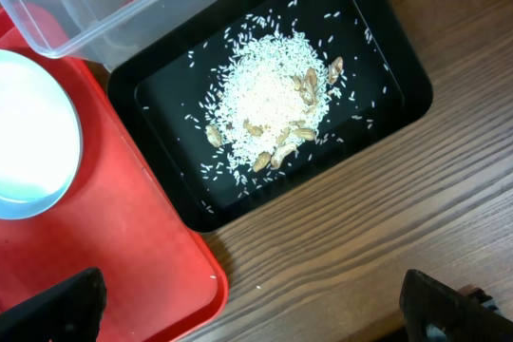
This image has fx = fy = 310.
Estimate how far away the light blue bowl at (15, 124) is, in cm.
34.8
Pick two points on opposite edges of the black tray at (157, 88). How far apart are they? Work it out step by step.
Real size ≈ 27.6 cm
Edges: (144, 156), (394, 17)
Size in the image = sqrt((394 - 144)^2 + (156 - 17)^2) = 286 px
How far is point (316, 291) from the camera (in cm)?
35.6
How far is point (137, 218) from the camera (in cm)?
35.7
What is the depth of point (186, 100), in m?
0.333
